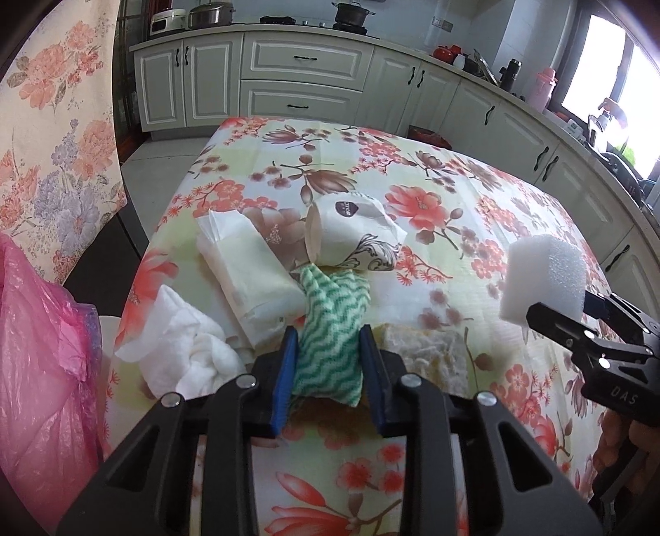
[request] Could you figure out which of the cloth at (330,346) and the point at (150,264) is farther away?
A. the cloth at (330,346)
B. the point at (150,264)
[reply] B. the point at (150,264)
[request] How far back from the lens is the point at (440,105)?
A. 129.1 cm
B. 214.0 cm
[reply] A. 129.1 cm
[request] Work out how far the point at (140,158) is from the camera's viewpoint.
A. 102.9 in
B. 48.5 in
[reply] B. 48.5 in
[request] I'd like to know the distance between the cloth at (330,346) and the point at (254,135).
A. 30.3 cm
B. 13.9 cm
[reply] A. 30.3 cm
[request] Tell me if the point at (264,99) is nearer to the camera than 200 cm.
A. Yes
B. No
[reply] A. Yes
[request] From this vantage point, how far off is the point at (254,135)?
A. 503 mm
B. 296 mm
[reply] B. 296 mm
